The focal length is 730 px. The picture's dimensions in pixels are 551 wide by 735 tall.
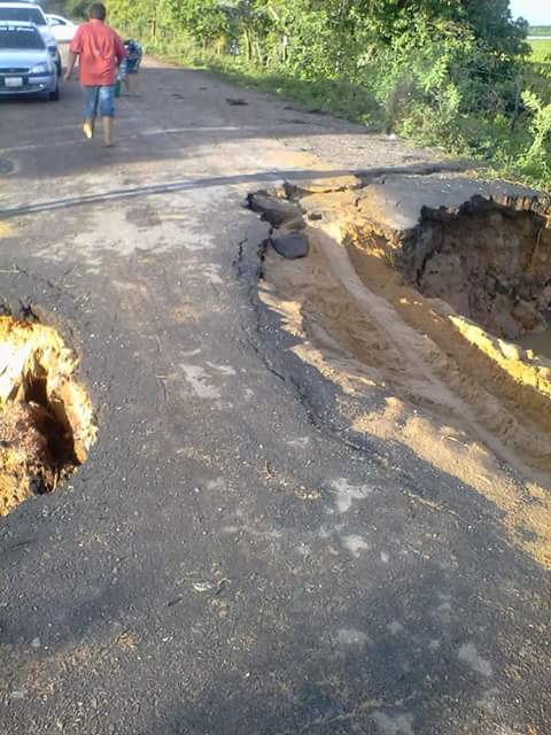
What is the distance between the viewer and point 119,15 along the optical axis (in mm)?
38125

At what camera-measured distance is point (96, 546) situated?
342 cm

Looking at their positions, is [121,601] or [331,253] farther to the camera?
[331,253]

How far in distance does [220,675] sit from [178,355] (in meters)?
2.69

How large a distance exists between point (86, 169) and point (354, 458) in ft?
23.2

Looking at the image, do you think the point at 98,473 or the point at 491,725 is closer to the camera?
the point at 491,725

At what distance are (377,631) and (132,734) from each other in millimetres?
1043

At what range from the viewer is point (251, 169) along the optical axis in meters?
9.96

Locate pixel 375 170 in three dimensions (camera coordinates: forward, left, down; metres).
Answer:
(10.28, -1.42, -2.78)

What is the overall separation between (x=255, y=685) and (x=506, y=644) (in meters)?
1.05

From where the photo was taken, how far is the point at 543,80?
719 inches

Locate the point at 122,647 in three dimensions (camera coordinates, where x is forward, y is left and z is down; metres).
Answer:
(2.91, 0.61, 1.12)

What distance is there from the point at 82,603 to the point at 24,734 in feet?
2.03

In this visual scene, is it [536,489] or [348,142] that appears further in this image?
[348,142]

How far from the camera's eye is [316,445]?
13.9 ft

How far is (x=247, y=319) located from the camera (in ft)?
18.6

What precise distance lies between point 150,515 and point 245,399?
1239 millimetres

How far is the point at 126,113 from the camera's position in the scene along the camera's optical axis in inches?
554

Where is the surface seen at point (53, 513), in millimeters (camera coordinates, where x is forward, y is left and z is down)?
(3607, 1101, 725)

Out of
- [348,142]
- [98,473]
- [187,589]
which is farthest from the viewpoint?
[348,142]

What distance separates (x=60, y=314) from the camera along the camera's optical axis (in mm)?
5691

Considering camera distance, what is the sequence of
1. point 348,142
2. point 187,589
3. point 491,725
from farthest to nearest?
point 348,142 → point 187,589 → point 491,725

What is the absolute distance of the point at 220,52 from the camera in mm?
25344
